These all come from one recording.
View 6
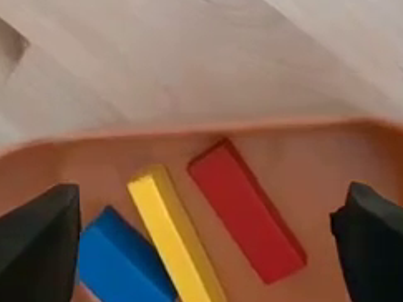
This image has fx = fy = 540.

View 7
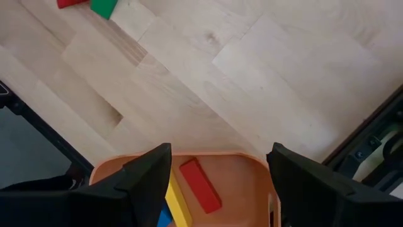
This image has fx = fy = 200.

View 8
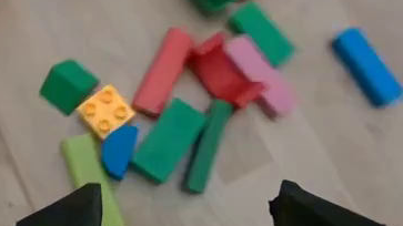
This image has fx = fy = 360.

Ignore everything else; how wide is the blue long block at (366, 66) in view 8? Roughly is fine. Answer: 3cm, roughly.
